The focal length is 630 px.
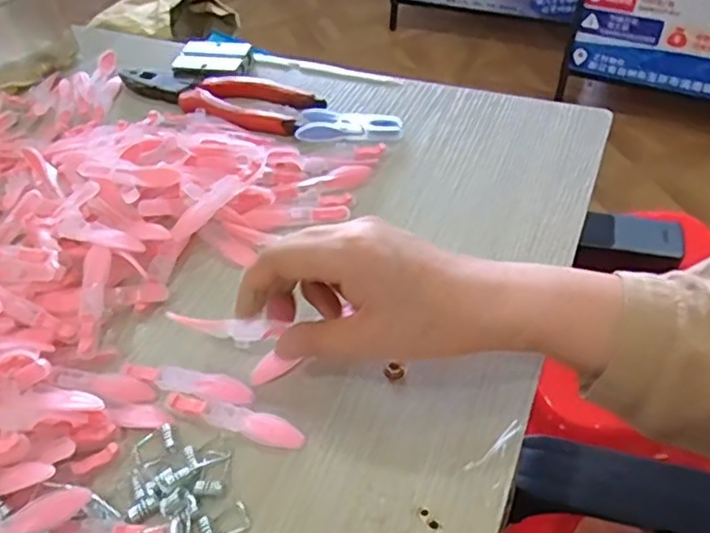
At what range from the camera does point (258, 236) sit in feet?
1.349

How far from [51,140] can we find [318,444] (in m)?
0.337

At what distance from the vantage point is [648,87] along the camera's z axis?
60.21 inches

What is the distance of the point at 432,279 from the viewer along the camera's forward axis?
29.2 centimetres

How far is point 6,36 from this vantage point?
586 mm

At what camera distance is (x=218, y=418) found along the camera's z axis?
330 millimetres

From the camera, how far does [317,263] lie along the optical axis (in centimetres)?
29.5

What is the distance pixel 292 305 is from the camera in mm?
346

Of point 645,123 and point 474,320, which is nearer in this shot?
point 474,320

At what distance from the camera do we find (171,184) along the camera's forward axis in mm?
424

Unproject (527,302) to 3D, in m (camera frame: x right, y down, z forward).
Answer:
(0.079, 0.017, 0.290)

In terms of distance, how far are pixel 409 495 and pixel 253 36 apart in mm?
1754

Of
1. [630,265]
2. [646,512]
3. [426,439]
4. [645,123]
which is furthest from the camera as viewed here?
[645,123]

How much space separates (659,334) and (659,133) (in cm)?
144.0

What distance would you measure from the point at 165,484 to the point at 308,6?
2.043 metres

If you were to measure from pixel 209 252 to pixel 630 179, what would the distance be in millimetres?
1271

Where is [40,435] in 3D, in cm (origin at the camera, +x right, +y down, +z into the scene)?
(-15.9, 8.5, 32.0)

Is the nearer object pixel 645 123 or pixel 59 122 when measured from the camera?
pixel 59 122

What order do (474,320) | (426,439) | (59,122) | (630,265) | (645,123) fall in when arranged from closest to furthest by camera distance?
(474,320) < (426,439) < (59,122) < (630,265) < (645,123)

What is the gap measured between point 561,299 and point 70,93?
0.455 m

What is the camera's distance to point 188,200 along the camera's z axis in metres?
0.423

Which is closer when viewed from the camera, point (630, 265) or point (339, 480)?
point (339, 480)

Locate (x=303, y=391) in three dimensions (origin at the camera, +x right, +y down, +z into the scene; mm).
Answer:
(-28, 68, 345)
